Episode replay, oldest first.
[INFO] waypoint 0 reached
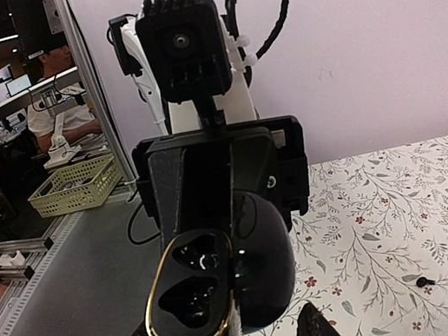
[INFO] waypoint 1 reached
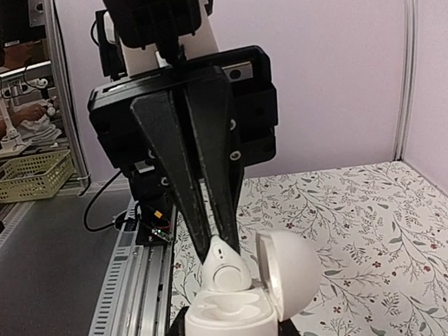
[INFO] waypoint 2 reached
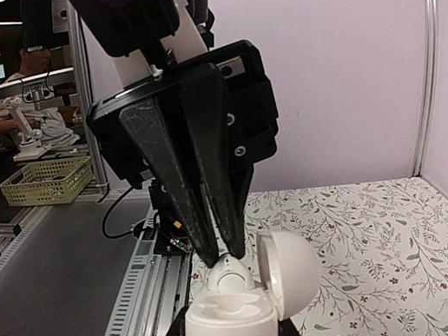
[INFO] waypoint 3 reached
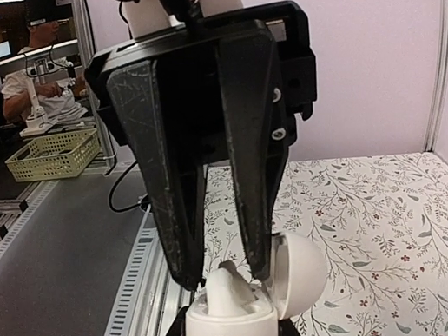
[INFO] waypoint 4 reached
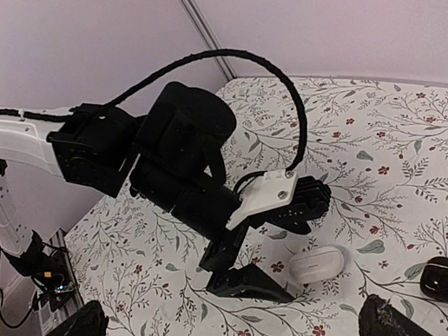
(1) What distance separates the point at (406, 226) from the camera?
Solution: 30.1 cm
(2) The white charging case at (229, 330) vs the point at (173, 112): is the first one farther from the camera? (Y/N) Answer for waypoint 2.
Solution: N
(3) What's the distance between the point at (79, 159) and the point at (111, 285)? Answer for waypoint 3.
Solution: 49.7 cm
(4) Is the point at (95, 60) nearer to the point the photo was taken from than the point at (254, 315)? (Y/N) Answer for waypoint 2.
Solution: N
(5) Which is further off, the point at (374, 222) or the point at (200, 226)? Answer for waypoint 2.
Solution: The point at (374, 222)
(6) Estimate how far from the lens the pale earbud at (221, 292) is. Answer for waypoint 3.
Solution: 6.8 cm
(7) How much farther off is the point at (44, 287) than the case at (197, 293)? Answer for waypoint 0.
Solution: 48.3 cm
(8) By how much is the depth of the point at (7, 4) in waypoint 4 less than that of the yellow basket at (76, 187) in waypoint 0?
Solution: 24.3 cm
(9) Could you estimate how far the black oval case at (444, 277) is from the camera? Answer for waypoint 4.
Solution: 21.8 cm
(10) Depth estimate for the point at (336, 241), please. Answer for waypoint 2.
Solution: 59.2 cm
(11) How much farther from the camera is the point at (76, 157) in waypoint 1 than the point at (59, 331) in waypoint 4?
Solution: 73.7 cm
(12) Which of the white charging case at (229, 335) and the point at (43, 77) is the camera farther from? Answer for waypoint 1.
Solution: The point at (43, 77)
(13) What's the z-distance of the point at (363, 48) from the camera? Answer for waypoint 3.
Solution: 70.4 cm
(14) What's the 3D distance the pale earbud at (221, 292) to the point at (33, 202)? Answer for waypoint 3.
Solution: 86.1 cm
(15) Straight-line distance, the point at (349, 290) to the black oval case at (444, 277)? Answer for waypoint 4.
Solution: 10.6 cm
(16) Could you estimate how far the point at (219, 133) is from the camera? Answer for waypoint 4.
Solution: 23.1 cm
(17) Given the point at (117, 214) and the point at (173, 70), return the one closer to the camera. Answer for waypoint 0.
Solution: The point at (173, 70)
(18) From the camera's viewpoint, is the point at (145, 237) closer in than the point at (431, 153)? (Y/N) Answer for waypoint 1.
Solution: Y
